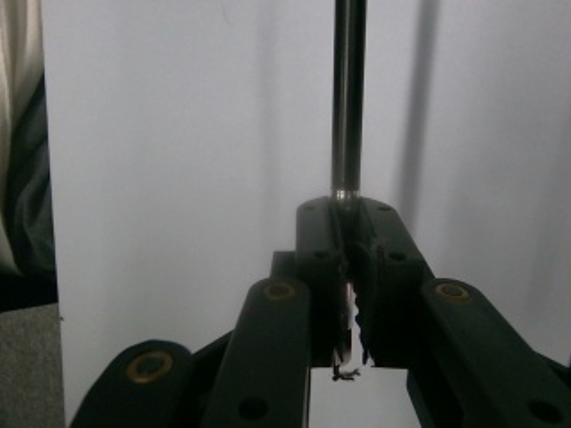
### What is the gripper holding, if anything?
It is holding a thin, dark, shiny rod between its jaws.

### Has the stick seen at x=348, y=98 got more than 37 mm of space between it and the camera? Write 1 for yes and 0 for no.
1

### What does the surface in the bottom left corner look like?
It is grey with a fine, speckled texture.

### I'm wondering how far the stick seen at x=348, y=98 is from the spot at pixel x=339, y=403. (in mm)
164 mm

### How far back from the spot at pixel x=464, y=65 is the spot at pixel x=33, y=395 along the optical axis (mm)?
1017 mm

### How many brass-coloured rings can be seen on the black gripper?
Three brass-coloured rings.

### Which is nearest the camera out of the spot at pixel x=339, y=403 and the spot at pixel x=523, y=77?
The spot at pixel x=523, y=77

